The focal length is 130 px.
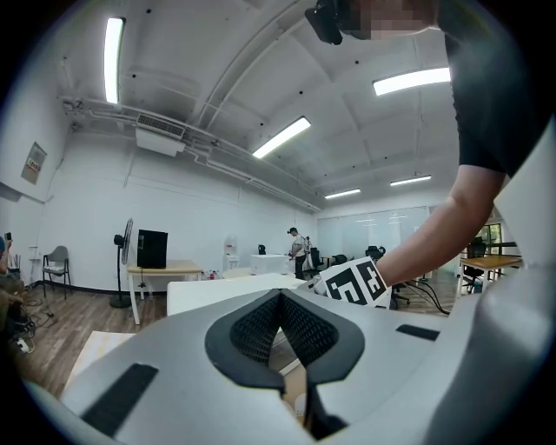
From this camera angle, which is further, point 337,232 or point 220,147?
point 337,232

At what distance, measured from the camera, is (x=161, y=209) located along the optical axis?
2098 millimetres

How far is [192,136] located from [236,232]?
236.6cm

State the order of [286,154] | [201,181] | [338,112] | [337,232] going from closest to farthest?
[338,112] < [201,181] < [286,154] < [337,232]

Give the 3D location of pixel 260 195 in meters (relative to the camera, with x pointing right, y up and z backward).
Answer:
(-0.529, 0.866, -3.860)

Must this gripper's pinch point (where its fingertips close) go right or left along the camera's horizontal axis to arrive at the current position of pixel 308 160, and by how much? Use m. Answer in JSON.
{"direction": "right", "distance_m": 0.933}

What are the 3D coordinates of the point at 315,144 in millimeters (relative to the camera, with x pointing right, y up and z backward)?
(978, 2073, -3018)

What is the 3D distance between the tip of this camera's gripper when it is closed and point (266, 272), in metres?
1.550

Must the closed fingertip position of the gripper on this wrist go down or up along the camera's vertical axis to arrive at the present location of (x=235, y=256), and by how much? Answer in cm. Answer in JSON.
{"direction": "down", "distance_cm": 67.1}

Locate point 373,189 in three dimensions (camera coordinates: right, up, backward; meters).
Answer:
(3.664, 1.382, -4.327)

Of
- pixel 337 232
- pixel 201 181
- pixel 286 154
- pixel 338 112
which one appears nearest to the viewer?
pixel 338 112

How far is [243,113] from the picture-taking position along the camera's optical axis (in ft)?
6.758

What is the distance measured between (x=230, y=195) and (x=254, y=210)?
0.804 metres

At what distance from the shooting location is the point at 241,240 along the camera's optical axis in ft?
10.808

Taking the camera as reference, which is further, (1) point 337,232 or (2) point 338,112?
(1) point 337,232

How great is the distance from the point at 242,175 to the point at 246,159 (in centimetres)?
58.0

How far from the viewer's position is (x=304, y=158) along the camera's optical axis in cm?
364.0

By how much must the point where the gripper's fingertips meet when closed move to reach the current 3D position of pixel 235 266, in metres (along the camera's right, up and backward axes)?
(-0.963, -0.893, -2.733)

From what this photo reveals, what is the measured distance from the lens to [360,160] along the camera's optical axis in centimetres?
340.2

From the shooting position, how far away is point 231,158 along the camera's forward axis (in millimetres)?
3039

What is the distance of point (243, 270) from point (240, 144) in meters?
2.950

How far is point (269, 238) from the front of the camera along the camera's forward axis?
12.917ft

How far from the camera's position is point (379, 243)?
12.881 feet

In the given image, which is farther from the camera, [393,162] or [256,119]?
[393,162]

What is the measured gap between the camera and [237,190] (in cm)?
336.2

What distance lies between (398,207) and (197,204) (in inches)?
238.03

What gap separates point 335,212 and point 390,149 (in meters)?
3.122
